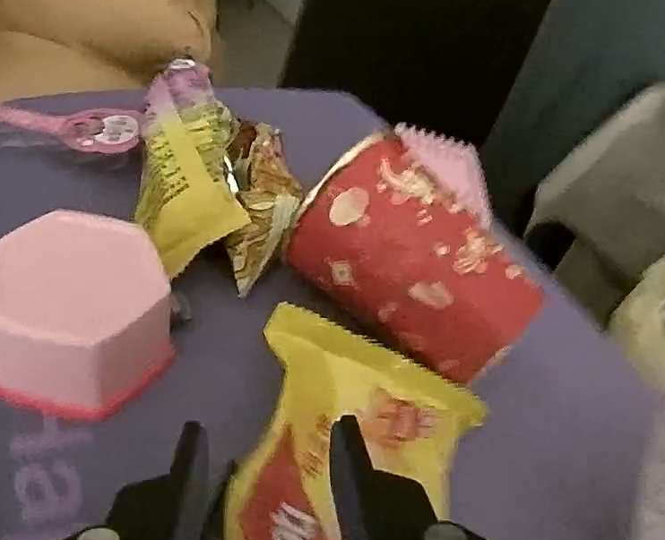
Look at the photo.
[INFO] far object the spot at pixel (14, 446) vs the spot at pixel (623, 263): spot at pixel (623, 263)
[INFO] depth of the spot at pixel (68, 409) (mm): 149
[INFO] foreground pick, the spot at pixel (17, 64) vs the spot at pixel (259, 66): spot at pixel (17, 64)
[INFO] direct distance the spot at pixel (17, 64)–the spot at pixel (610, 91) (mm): 512
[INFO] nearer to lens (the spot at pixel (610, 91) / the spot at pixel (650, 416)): spot at pixel (650, 416)
